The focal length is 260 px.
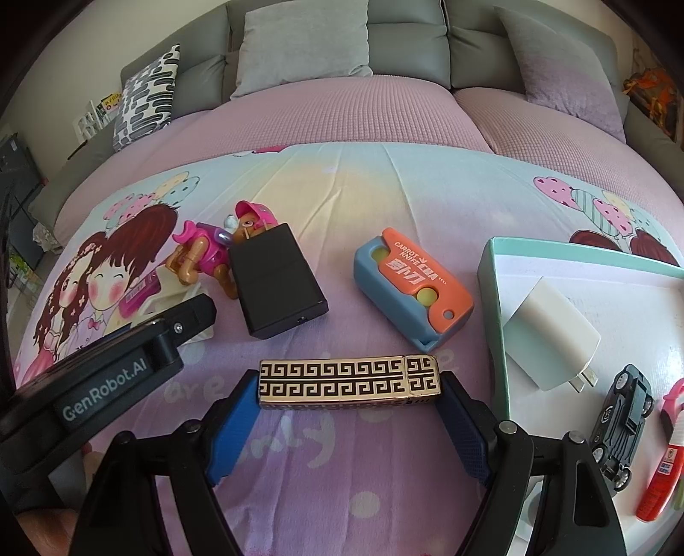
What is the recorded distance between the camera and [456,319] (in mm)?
116

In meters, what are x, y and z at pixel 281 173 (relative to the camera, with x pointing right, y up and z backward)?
(-0.065, 0.128, -0.234)

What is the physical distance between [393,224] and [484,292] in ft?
0.264

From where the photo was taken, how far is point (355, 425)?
0.385 feet

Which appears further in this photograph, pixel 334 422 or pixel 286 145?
pixel 286 145

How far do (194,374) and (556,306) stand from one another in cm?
19.6

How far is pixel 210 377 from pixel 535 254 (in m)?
0.207

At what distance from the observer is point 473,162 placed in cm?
21.8

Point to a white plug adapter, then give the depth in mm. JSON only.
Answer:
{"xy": [551, 337], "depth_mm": 83}

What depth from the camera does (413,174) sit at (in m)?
0.209

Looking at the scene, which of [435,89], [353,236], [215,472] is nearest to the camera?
[215,472]

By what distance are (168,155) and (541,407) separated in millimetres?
661

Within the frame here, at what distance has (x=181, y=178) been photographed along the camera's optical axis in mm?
279

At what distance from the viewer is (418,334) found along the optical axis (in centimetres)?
12.2

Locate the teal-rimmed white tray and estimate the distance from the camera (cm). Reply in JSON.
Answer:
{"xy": [496, 308], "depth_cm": 10.7}

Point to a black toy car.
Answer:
[622, 421]

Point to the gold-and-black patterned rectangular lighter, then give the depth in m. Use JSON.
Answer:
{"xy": [349, 378], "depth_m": 0.108}

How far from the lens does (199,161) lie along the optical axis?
1.104ft

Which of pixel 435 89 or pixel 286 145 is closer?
pixel 286 145

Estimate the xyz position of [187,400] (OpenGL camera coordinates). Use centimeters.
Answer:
(-9.7, -6.0, -13.0)

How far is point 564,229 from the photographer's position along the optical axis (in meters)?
0.159
